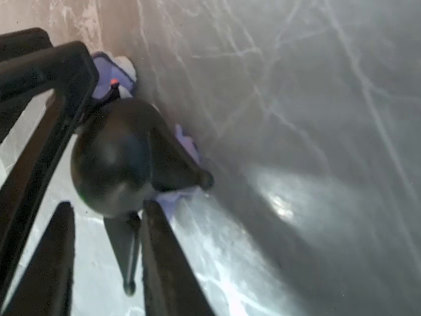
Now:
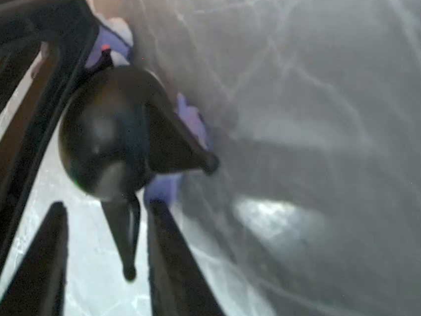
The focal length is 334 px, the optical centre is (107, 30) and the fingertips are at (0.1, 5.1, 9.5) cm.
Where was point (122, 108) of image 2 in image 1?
[128, 136]
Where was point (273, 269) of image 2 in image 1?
[252, 286]
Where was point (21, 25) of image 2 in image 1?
[34, 76]
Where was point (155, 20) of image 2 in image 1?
[157, 59]
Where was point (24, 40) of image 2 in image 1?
[36, 89]
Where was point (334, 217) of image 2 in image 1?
[303, 243]
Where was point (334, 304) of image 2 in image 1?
out of view
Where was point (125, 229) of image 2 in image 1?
[125, 246]
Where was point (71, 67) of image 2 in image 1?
[74, 111]
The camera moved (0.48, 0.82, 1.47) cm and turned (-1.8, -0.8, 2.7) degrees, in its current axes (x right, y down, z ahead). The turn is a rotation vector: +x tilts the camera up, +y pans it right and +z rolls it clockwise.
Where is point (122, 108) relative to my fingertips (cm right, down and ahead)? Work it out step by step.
Match in image 1: (128, 136)
Lens distortion: small, but non-square pixels can throw off triangulation
Depth by eye ~ 9.1 cm
Right of the camera = (x - centre x) * depth / focal length = (122 - 107) * 9.1 / 334 = 0.4 cm
Down from the camera = (y - centre y) * depth / focal length = (108 - 30) * 9.1 / 334 = 2.1 cm
Offset = (right, down, depth) - fingertips = (0.4, 2.1, 9.1) - (0.1, 5.1, 9.5) = (0.3, -3.0, -0.4) cm
Would closing now pinch that exact spot? no
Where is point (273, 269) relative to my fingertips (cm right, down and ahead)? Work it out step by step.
Match in image 1: (252, 286)
Lens distortion: small
With the camera's turn undone = (252, 286) rotated by (1.8, 0.8, -2.7) degrees = (266, 264)
Disparity in x = 266 - 273 = -7 px, too small to triangulate
Depth by eye ~ 8.6 cm
Right of the camera ~ 4.3 cm
Down from the camera ~ 5.7 cm
Offset = (right, down, depth) - fingertips = (4.3, 5.7, 8.6) - (0.1, 5.1, 9.5) = (4.2, 0.6, -0.9) cm
Would closing now pinch that exact spot? maybe
